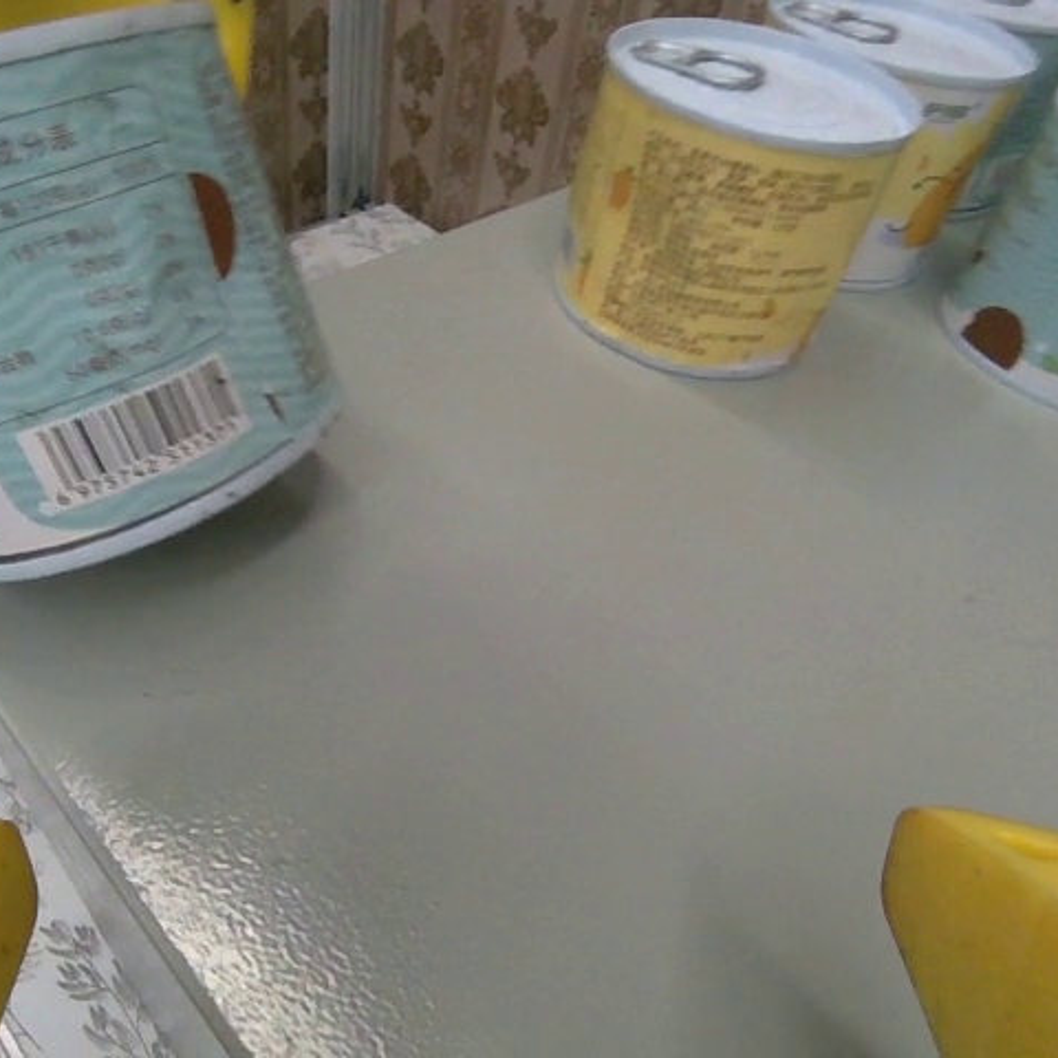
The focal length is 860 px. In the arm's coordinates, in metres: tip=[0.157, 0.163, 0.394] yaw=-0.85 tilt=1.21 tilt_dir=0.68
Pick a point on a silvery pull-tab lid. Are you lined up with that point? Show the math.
Silvery pull-tab lid: at (796, 89)
Spot straight below the gripper: (433, 960)
Offset right in the picture ≈ 0.081 m
Offset up in the picture ≈ 0.179 m
Picture right, in the arm's axes = (cos(yaw), sin(yaw)) = (cos(-0.85), sin(-0.85)) = (0.660, -0.751)
Picture up, in the arm's axes = (-sin(yaw), cos(yaw)) = (0.751, 0.660)
Move = offset right × picture right + offset up × picture up = 0.081 × (0.660, -0.751) + 0.179 × (0.751, 0.660) = (0.188, 0.057) m
Goal = tip + move = (0.157, 0.163) + (0.188, 0.057) = (0.345, 0.220) m
Length of the move = √(0.188² + 0.057²) = 0.196 m
Lined up (within 0.02 m)? 0.196 ≥ 0.02, so no
